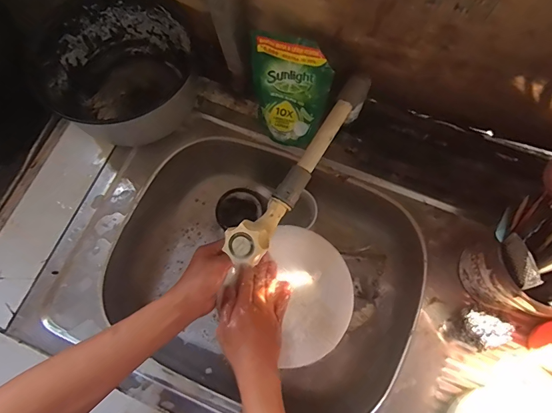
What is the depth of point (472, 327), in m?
0.502
